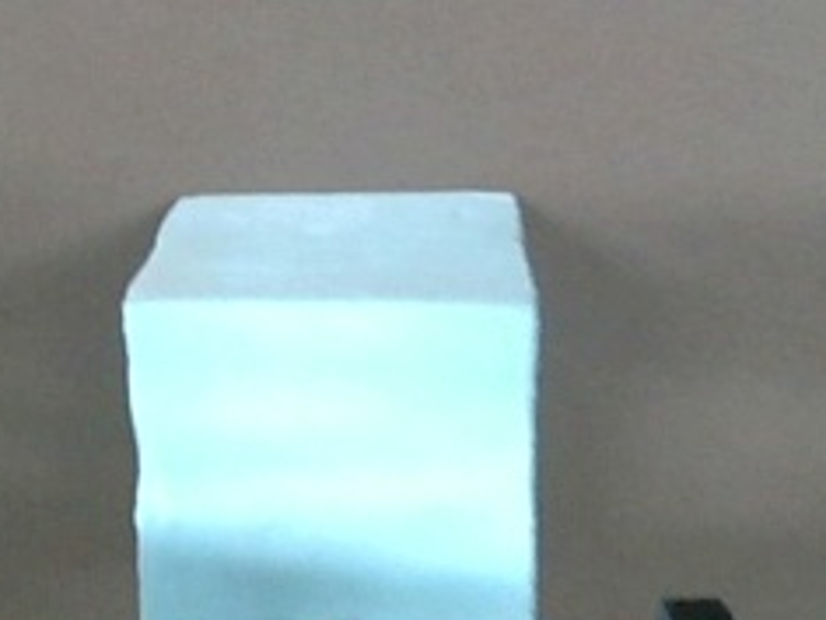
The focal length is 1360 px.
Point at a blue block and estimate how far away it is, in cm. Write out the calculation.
Pixel: (337, 425)
Opposite edges: (131, 429), (537, 429)
Span in the image = 537 - 131 = 406 px
Actual span ≈ 6.0 cm
Depth = focal length × actual span / span in the image = 1360 × 6.0 / 406 = 20.1 cm
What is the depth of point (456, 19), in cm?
24.3
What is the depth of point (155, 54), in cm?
24.6
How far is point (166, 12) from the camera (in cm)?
24.4
